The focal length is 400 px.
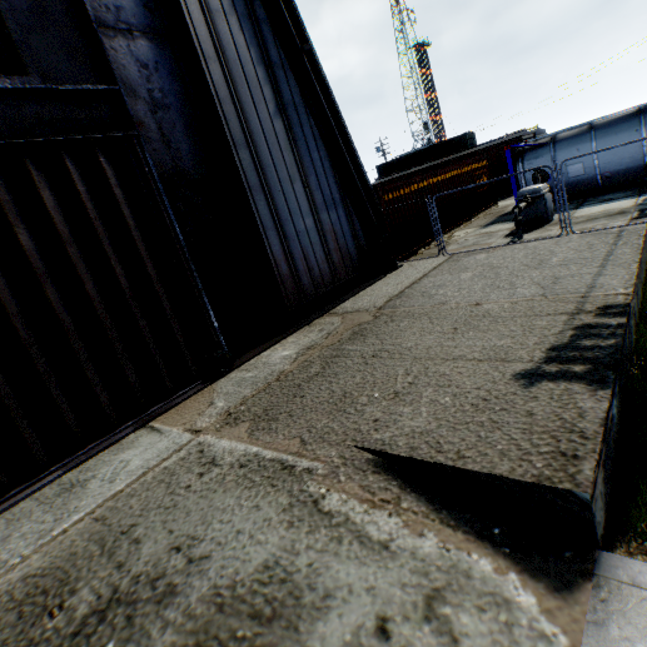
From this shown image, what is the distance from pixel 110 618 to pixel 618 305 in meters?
6.24

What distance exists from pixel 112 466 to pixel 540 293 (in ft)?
22.3

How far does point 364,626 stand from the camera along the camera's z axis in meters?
2.66

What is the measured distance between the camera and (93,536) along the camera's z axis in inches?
164

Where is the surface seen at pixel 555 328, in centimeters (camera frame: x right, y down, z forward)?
(302, 6, 505)

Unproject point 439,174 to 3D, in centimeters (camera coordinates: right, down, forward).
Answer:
(543, -690, 1792)

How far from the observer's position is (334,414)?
4.84 meters

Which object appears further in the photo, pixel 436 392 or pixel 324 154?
pixel 324 154

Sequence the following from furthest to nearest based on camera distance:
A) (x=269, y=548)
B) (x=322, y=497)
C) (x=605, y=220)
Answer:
(x=605, y=220), (x=322, y=497), (x=269, y=548)

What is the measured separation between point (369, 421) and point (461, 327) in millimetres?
2521

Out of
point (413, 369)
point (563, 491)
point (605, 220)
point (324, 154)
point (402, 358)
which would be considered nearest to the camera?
point (563, 491)

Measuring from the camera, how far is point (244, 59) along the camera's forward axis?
27.9ft

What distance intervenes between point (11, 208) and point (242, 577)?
18.0 ft

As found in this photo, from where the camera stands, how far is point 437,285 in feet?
28.6

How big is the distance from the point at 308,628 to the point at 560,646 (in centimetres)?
152

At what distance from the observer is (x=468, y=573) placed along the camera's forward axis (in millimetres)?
2839

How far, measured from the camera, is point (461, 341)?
5626 mm

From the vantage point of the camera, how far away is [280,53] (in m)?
9.25

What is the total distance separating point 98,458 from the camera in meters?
5.88

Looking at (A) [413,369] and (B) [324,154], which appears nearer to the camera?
(A) [413,369]

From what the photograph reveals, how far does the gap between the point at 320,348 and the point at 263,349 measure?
1460mm

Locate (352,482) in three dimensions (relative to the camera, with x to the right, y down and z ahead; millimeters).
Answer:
(278, 1447, 3733)
